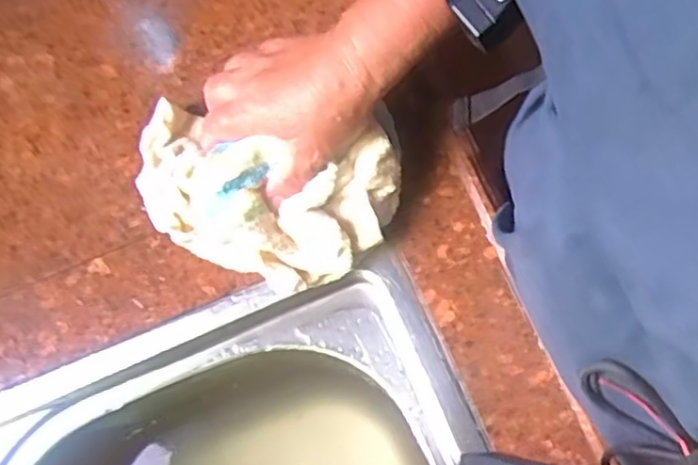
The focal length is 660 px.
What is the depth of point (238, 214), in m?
0.429
